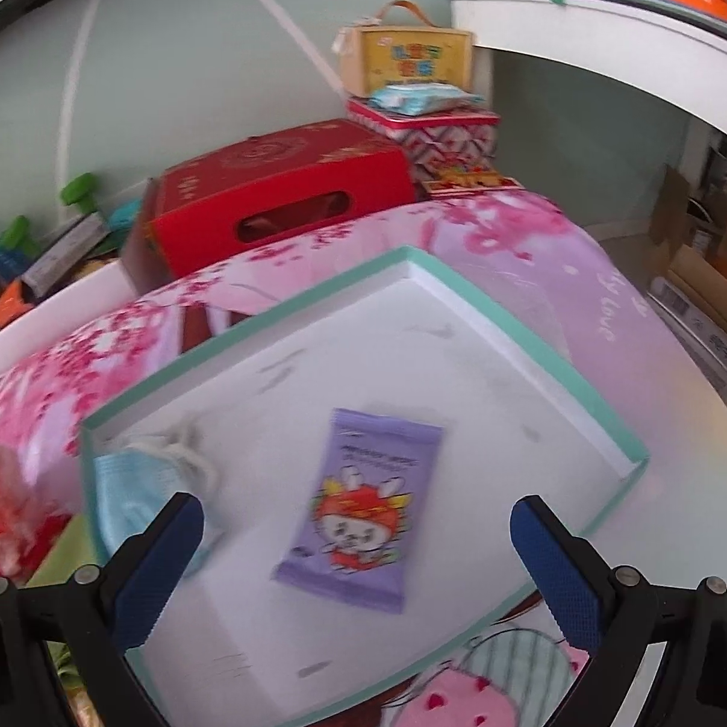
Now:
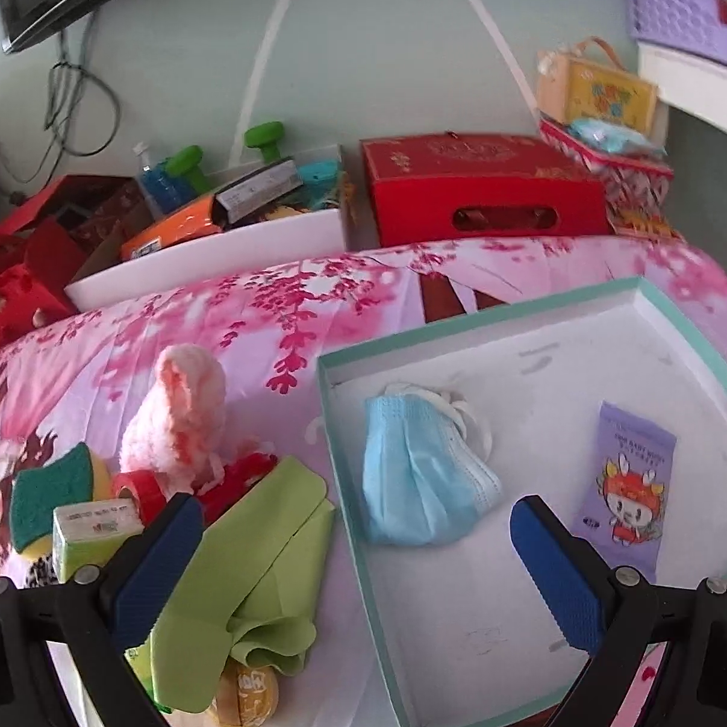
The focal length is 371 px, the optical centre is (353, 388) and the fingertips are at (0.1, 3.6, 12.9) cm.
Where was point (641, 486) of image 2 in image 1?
[375, 500]
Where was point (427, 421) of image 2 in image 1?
[142, 470]
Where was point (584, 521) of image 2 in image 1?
[295, 551]
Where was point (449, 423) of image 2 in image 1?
[167, 466]
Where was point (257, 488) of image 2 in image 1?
[57, 545]
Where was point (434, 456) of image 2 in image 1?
[147, 503]
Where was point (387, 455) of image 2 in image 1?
[109, 509]
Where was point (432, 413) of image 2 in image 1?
[147, 461]
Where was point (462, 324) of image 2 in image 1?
[204, 353]
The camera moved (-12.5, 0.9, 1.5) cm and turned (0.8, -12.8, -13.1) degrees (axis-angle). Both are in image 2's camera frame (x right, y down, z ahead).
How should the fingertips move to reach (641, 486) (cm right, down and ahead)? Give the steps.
Same point in image 1: (375, 500)
Lens distortion: too large to triangulate
Depth ≈ 15.8 cm
Right of the camera ≈ 16.3 cm
Down from the camera ≈ 5.6 cm
From the fingertips = (right, down, depth) - fingertips = (16.3, 5.6, 15.8) - (0.1, 3.6, 12.9) = (16.2, 2.0, 2.9) cm
Between the fingers? no
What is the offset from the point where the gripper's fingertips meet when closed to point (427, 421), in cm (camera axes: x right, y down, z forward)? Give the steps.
Same point in image 1: (142, 470)
Lens distortion: too large to triangulate
Depth ≈ 18.9 cm
Right of the camera = (x - centre x) · depth / focal length = (427 - 353) · 18.9 / 371 = 3.8 cm
Down from the camera = (y - centre y) · depth / focal length = (421 - 388) · 18.9 / 371 = 1.7 cm
From the fingertips = (right, down, depth) - fingertips = (3.8, 1.7, 18.9) - (0.1, 3.6, 12.9) = (3.7, -1.9, 6.0) cm
Between the fingers? no
